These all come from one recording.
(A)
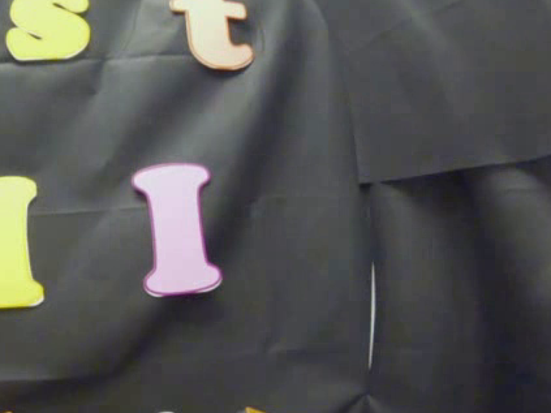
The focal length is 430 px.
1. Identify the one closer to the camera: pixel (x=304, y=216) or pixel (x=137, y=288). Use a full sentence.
For pixel (x=304, y=216) versus pixel (x=137, y=288), closer to the camera is pixel (x=137, y=288).
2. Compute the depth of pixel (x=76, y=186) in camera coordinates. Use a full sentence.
The distance from the camera to pixel (x=76, y=186) is 76.5 centimetres.
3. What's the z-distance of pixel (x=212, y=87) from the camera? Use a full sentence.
Relative to the camera, pixel (x=212, y=87) sits at a depth of 95.1 centimetres.
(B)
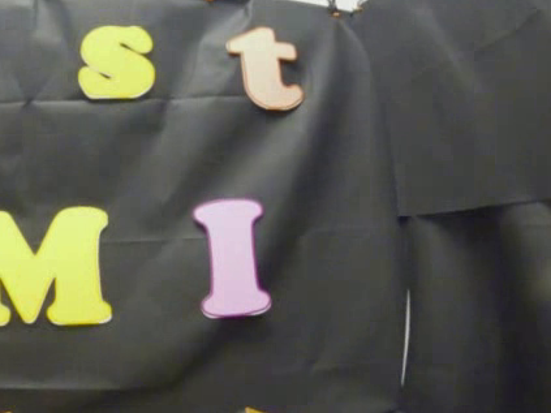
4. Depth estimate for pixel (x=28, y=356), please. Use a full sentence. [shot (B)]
From the lens, pixel (x=28, y=356) is about 73.3 centimetres away.
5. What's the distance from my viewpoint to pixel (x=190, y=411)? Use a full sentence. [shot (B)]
The range from the camera to pixel (x=190, y=411) is 84.3 centimetres.
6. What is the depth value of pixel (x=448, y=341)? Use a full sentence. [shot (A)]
Relative to the camera, pixel (x=448, y=341) sits at a depth of 79.5 centimetres.
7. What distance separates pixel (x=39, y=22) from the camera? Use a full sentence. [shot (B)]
The estimated depth of pixel (x=39, y=22) from the camera is 88.9 centimetres.
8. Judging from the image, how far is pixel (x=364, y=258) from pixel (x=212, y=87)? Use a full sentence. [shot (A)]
Measured point to point, pixel (x=364, y=258) and pixel (x=212, y=87) are 57.7 centimetres apart.
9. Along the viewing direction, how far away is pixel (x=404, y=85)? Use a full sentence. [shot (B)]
The distance between the lens and pixel (x=404, y=85) is 111.5 centimetres.
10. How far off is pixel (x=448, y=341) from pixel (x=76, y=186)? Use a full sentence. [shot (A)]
The distance separating pixel (x=76, y=186) and pixel (x=448, y=341) is roughly 86.1 centimetres.
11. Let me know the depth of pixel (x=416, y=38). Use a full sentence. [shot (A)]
From the lens, pixel (x=416, y=38) is about 87.6 centimetres away.
